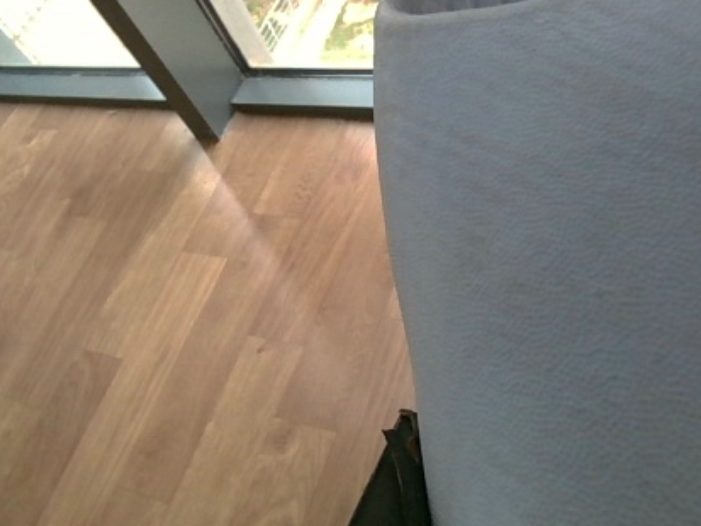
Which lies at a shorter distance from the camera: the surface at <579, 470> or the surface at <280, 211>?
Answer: The surface at <579, 470>
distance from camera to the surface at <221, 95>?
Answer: 1.281 meters
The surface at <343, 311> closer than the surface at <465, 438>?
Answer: No
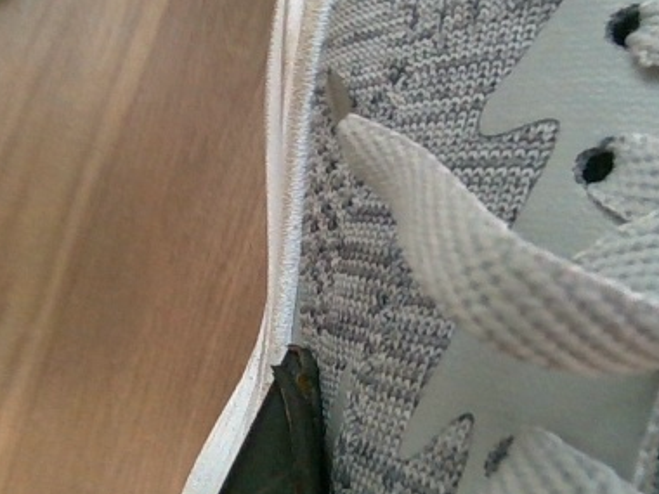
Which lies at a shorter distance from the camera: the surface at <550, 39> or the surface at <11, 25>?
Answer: The surface at <550, 39>
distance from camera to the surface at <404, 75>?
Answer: 0.085 meters
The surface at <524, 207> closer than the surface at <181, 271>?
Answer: Yes
